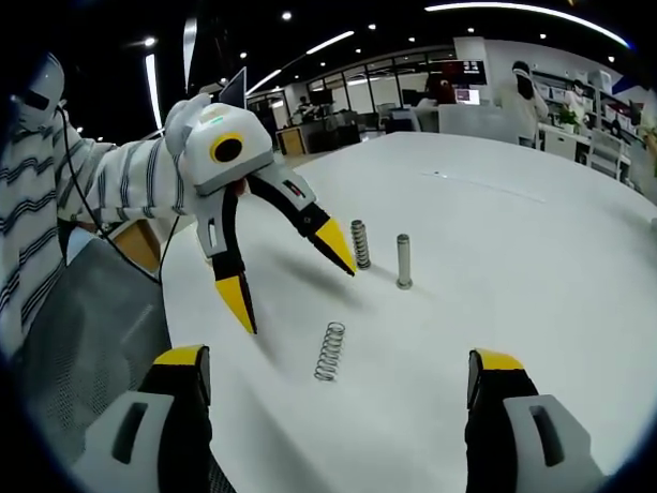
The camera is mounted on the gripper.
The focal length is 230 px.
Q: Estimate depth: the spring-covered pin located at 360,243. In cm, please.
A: Looking through the camera, the spring-covered pin located at 360,243 is about 24.4 cm away.
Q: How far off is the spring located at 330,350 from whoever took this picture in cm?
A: From the viewpoint of this photo, the spring located at 330,350 is 18.3 cm away.
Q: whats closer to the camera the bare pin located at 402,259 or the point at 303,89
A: In the depth comparison of the bare pin located at 402,259 and the point at 303,89, the closer one is the bare pin located at 402,259.
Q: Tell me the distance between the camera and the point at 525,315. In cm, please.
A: In camera coordinates, the point at 525,315 has a depth of 14.7 cm.
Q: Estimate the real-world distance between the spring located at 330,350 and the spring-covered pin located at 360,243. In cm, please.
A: The direct distance between the spring located at 330,350 and the spring-covered pin located at 360,243 works out to 11.6 cm.
